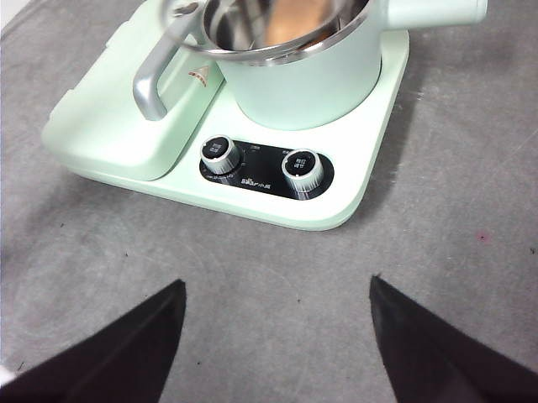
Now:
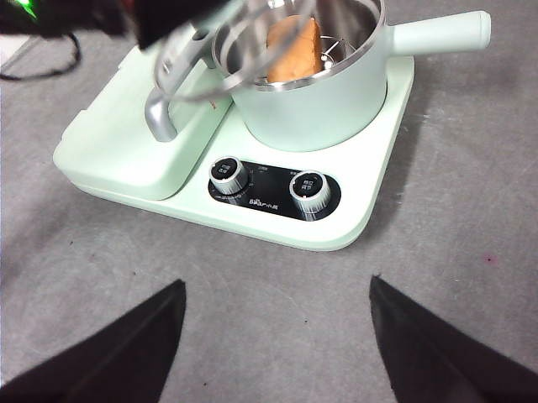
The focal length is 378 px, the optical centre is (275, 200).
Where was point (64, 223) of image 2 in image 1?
[54, 206]
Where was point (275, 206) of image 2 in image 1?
[267, 186]
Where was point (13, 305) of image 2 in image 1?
[4, 288]
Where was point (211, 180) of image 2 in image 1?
[202, 159]
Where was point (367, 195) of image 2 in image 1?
[361, 173]
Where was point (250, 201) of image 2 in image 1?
[243, 180]
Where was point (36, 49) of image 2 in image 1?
[22, 28]
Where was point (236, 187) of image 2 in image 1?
[228, 167]
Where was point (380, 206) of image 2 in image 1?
[373, 186]
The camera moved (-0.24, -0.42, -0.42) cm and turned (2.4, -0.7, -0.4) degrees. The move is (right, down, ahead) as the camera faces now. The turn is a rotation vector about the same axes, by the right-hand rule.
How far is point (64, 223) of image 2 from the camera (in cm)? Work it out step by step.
Match in image 1: (54, 206)
Lens distortion: small
Without the rotation = (54, 206) rotated by (-2.4, 0.7, 0.4) degrees = (60, 220)
Disparity in x = 60 - 64 = -4 px, too small to triangulate
Depth ≈ 48.3 cm
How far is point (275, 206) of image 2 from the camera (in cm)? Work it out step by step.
Match in image 1: (267, 186)
Lens distortion: small
Without the rotation = (267, 186) rotated by (-2.4, 0.7, 0.4) degrees = (272, 202)
Disparity in y = 202 - 206 = -4 px, too small to triangulate
Depth ≈ 34.2 cm
